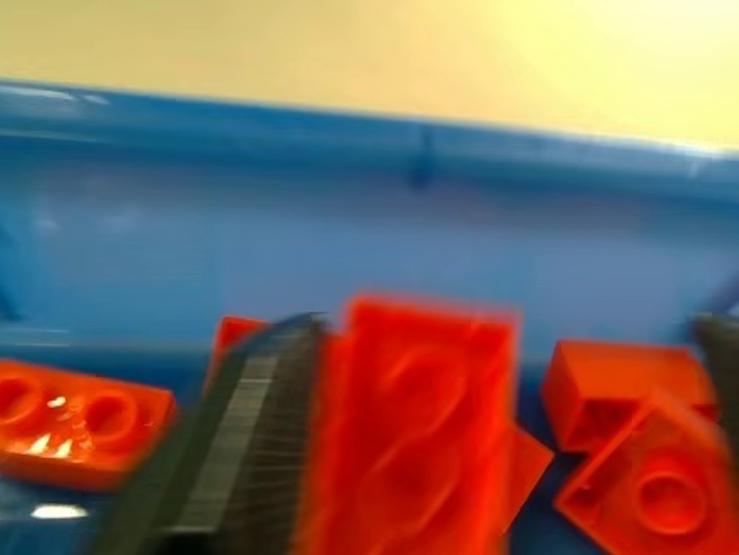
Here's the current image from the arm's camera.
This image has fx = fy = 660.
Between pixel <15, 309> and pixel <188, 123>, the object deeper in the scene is pixel <15, 309>.
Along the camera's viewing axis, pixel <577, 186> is eleven centimetres out.
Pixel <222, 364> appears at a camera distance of eight centimetres.
